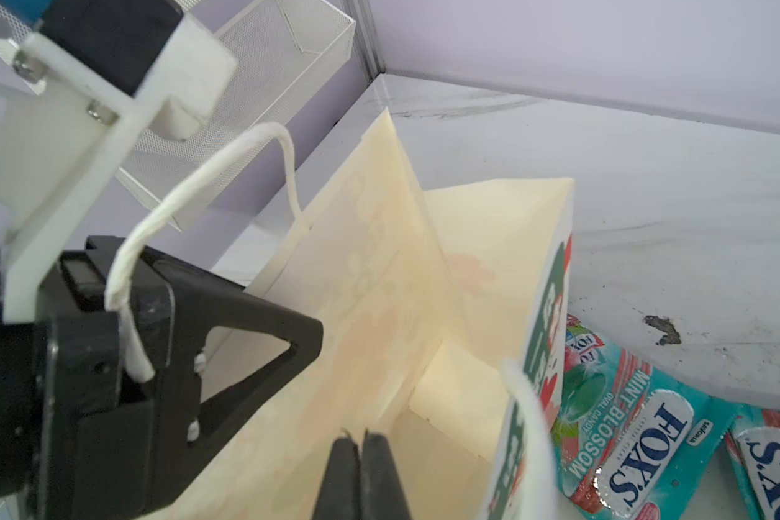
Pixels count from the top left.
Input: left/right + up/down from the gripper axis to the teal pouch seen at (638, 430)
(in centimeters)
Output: 22 right, 19 down
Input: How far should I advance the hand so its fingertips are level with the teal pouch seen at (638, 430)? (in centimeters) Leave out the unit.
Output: 15
